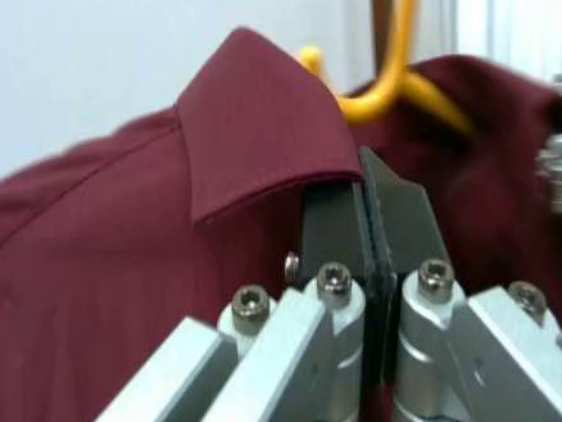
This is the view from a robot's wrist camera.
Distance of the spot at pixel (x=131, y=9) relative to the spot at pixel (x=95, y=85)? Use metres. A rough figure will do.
0.11 metres

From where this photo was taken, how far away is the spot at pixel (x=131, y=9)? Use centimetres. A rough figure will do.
69 centimetres

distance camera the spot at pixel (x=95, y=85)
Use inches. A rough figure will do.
27 inches

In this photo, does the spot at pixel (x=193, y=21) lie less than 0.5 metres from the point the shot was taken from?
No

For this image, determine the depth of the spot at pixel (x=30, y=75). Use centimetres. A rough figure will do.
64 centimetres

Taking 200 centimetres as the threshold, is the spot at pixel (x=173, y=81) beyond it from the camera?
No

